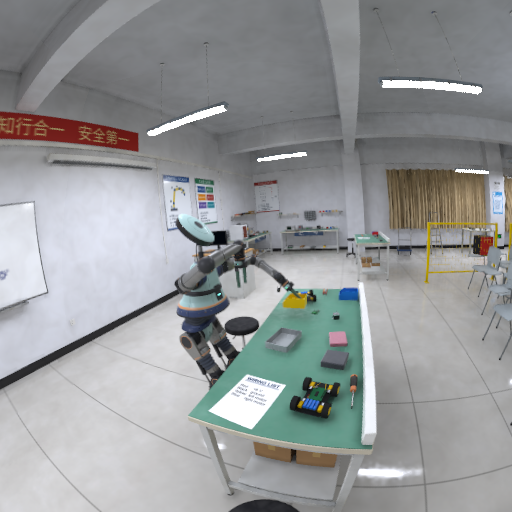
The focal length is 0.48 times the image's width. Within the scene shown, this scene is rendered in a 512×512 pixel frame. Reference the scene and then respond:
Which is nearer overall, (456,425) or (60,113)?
(456,425)

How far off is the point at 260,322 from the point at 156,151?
3.781 meters

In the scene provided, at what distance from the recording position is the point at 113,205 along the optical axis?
11.434 feet

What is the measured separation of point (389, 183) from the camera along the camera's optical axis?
23.878ft

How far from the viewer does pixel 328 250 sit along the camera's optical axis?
28.241 ft

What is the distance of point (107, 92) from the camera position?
2.984 m

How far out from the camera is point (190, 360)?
2576mm

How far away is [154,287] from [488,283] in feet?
22.025

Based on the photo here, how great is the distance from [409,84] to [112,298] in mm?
4844

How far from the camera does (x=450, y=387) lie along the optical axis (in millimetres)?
1488

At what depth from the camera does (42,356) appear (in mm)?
2173

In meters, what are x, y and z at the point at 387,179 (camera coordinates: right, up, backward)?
(4.466, 2.598, -7.291)

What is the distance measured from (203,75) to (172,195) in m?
2.525

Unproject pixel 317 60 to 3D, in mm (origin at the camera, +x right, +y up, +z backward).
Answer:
(960, 3052, -2923)

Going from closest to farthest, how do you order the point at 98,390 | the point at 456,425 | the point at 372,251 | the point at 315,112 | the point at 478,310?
the point at 456,425
the point at 98,390
the point at 478,310
the point at 315,112
the point at 372,251

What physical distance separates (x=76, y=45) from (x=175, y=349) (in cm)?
352.5

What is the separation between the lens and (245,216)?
846.6 cm

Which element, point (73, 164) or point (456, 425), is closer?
point (456, 425)

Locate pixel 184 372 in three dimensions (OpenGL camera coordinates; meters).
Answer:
(-0.758, -1.235, -2.343)

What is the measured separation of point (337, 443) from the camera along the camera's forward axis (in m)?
0.636

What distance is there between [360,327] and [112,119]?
4.531 metres

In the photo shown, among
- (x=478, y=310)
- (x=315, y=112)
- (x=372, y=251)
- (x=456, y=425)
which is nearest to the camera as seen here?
(x=456, y=425)

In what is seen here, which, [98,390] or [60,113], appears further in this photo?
[60,113]
